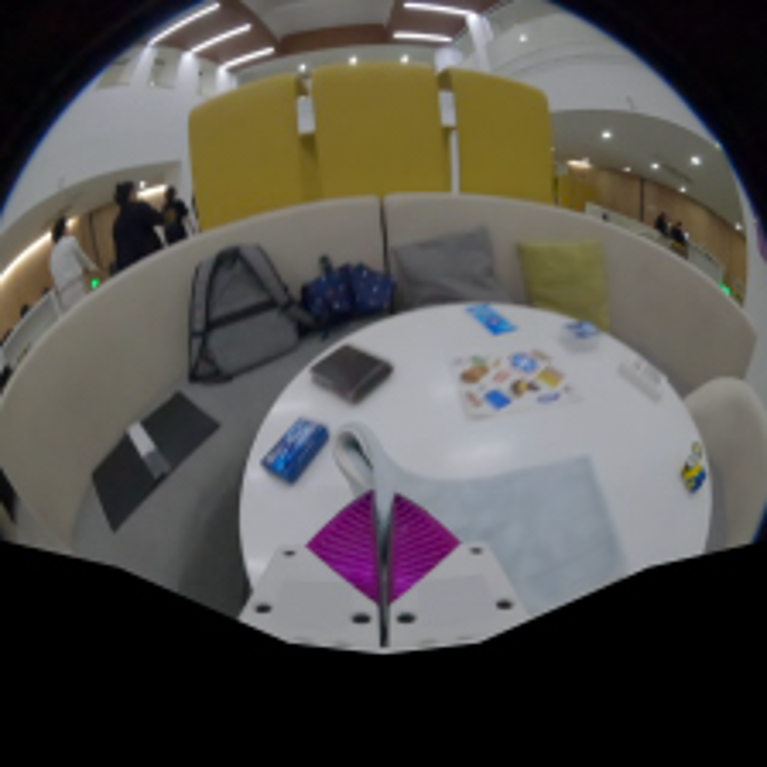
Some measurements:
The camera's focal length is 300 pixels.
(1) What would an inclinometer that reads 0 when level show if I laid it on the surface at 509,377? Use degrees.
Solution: 1
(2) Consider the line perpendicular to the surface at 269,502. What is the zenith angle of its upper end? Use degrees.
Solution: 0
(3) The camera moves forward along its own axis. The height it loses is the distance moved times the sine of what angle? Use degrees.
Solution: 39
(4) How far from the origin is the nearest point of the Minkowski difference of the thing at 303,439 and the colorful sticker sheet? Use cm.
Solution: 20.6
